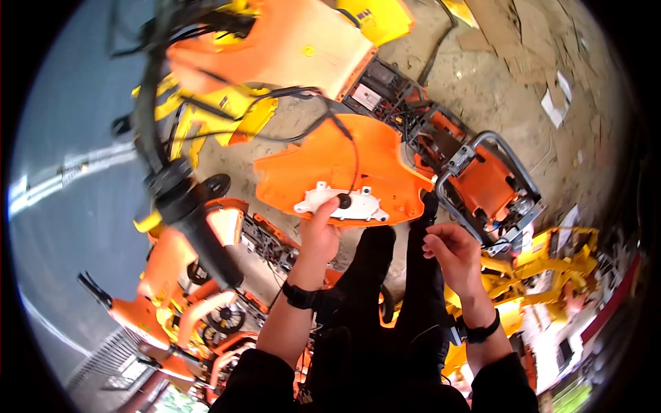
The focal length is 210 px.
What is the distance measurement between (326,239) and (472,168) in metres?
0.643

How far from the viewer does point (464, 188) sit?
676mm

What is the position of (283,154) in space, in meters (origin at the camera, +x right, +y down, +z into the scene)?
(-0.088, -0.094, 0.364)

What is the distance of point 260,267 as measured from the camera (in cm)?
141.4

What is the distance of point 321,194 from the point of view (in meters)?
0.362

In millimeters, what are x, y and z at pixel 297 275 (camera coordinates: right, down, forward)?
(-56, 111, 329)

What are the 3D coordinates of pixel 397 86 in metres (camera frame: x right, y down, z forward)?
(0.242, -0.445, 0.660)

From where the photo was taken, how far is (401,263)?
1196 mm

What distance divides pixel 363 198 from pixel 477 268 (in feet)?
0.738

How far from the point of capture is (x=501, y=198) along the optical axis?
54.0 cm

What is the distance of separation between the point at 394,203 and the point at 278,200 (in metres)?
0.210

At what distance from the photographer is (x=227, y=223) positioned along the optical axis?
0.987m

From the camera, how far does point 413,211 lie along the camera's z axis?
370mm

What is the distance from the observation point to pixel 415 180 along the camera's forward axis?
1.275 ft

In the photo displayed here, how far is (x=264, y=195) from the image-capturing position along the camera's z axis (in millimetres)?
360
